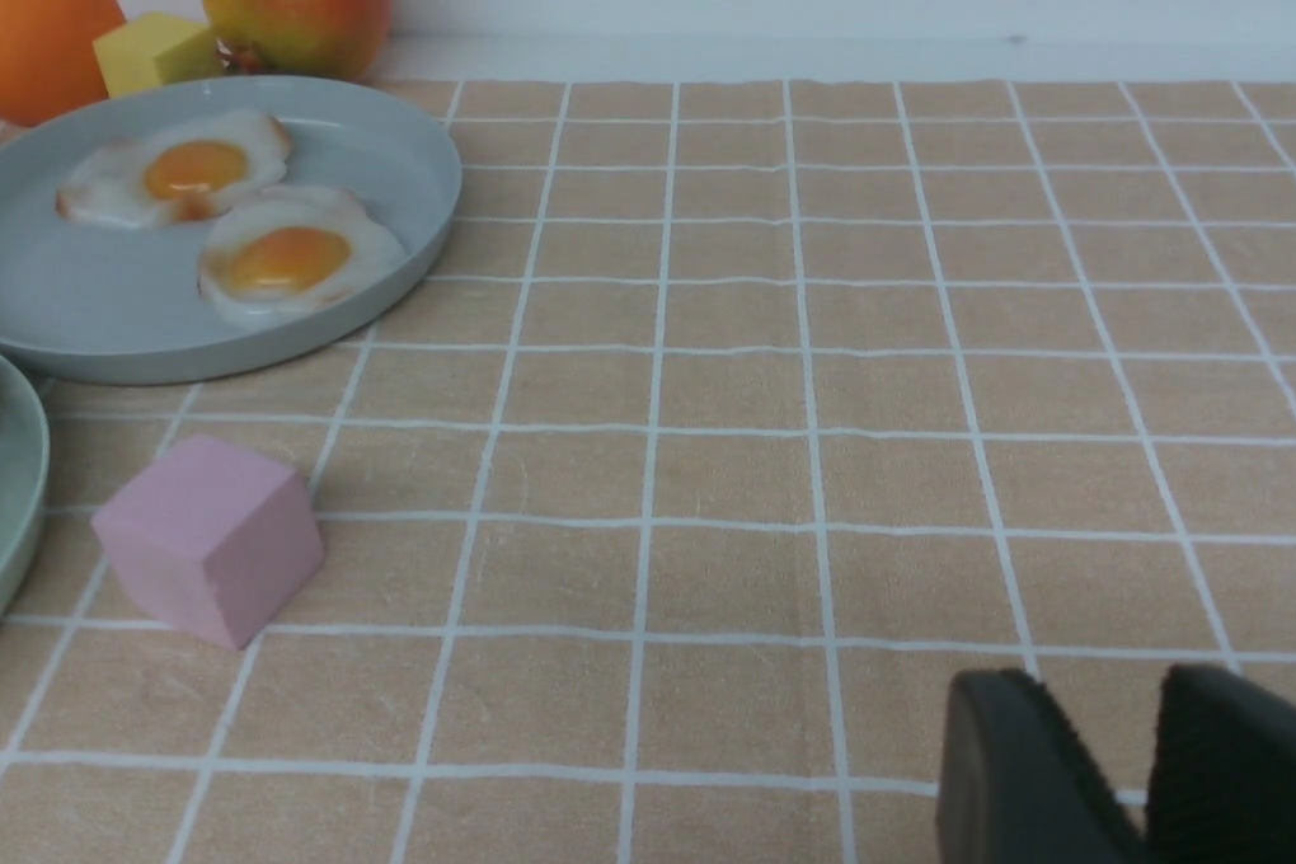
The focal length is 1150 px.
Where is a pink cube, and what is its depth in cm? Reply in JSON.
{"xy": [211, 535], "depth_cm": 26.9}
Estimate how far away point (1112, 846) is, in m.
0.081
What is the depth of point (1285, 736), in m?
0.091
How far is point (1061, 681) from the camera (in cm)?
27.8
